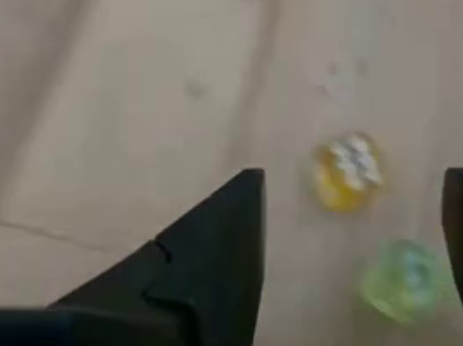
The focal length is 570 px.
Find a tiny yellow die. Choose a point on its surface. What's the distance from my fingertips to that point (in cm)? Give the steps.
Where the fingertips would meet: at (352, 189), depth ≈ 10.9 cm
Tiny yellow die: at (348, 172), depth ≈ 14.3 cm
Ahead = object depth − fingertip depth = 14.3 − 10.9 = 3.4 cm
Right of the fingertips ≈ 0.2 cm
Down from the fingertips ≈ 0.2 cm
Distance = √(ahead² + right² + down²) = √(3.4² + 0.2² + 0.2²) = 3.4 cm
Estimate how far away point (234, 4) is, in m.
0.158
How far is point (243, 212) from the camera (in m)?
0.085
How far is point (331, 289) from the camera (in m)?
0.131
